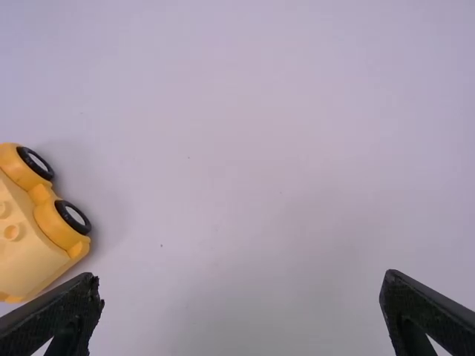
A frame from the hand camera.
What's the left-right, up-down, front-back correction to get the jaws on the black wheel located at (30, 157)? Use cm.
=> 13.2 to the left, then 0.7 up, then 9.9 forward
